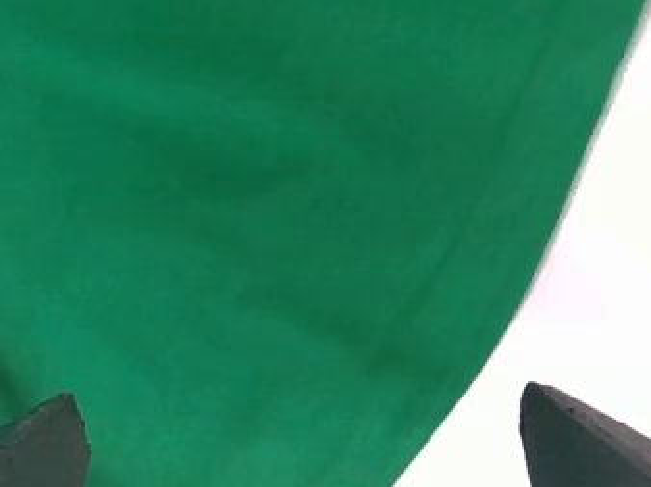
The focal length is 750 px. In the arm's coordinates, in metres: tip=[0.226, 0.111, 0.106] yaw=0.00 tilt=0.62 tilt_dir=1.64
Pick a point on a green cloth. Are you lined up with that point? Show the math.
Green cloth: at (195, 135)
Spot straight below the gripper: (324, 298)
Offset right in the image ≈ -0.038 m
Offset up in the image ≈ 0.052 m
Image right, in the arm's axes = (cos(yaw), sin(yaw)) = (cos(0.00), sin(0.00)) = (1.000, 0.000)
Image up, in the arm's axes = (-sin(yaw), cos(yaw)) = (0.000, 1.000)
Move = offset right * image right + offset up * image up = -0.038 * (1.000, 0.000) + 0.052 * (0.000, 1.000) = (-0.038, 0.052) m
Goal = tip + move = (0.226, 0.111) + (-0.038, 0.052) = (0.188, 0.163) m
Distance to move = sqrt((-0.038)^2 + 0.052^2) = 0.064 m
Lined up (within 0.02 m)? 0.064 >= 0.02, so no
